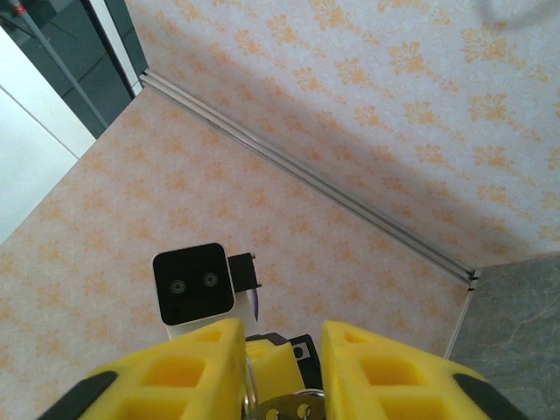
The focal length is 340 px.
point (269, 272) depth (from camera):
78.8 centimeters
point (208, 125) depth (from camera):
87.0 centimeters
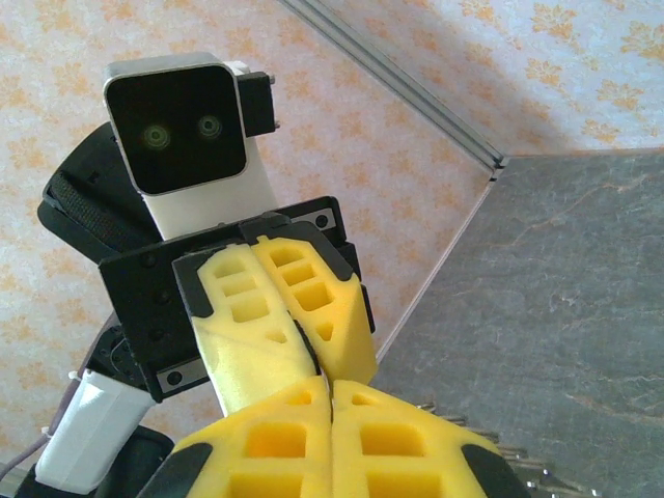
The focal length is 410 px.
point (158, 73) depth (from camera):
12.7 centimeters
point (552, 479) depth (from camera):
40.6 centimeters
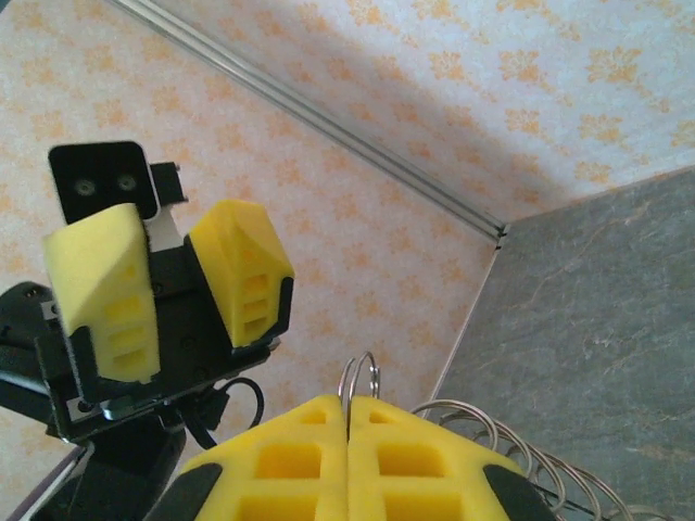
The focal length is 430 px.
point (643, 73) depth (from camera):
41.1 centimeters
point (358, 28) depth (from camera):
54.7 centimeters
